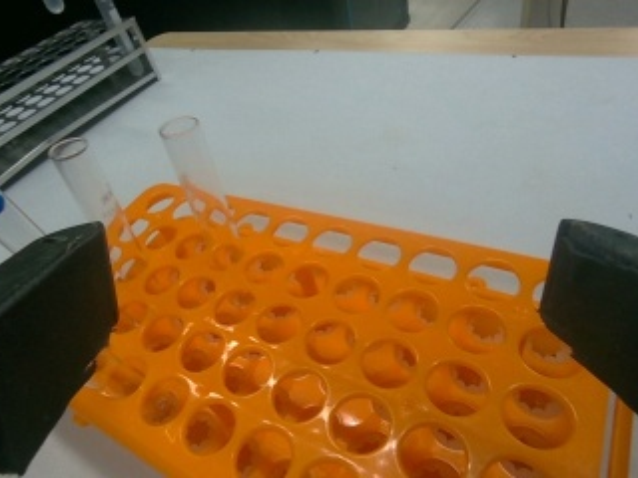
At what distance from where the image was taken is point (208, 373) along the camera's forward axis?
15.6 centimetres

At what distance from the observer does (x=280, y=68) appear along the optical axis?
1.518 feet

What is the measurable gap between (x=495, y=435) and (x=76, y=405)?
0.15 m

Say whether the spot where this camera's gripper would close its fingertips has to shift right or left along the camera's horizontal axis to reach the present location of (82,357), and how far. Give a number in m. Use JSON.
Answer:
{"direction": "left", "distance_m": 0.045}

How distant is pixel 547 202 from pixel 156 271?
8.37 inches

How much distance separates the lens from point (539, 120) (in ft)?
0.99

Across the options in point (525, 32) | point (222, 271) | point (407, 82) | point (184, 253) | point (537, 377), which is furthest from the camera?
point (525, 32)

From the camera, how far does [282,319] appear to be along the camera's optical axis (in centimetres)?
17.2

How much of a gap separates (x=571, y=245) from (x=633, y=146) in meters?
0.24

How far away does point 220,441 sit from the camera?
0.14 m

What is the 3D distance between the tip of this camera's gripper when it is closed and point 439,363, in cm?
5.8

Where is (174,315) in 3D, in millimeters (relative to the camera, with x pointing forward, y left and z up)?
(180, 61, -33)

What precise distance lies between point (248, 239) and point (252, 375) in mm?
69

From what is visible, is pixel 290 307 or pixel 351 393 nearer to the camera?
pixel 351 393

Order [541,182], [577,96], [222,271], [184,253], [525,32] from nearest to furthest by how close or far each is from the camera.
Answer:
[222,271]
[184,253]
[541,182]
[577,96]
[525,32]

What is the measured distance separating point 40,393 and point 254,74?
1.479ft

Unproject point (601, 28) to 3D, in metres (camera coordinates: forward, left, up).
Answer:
(0.416, -0.262, 0.196)

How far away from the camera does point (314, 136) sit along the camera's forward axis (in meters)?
0.35

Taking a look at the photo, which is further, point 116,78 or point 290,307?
point 116,78

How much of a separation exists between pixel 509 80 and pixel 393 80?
9.5cm

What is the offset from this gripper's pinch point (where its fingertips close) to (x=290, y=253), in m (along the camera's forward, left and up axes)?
(0.079, 0.016, 0.000)

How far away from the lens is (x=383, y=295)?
0.547ft

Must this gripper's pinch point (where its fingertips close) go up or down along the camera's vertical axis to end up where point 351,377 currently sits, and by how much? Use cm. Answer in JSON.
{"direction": "down", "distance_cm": 4.0}

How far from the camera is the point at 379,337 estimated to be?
0.505 feet

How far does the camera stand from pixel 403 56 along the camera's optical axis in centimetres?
41.9

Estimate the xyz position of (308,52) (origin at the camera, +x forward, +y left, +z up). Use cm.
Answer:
(47.6, 1.3, 20.5)

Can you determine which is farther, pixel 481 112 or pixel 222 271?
pixel 481 112
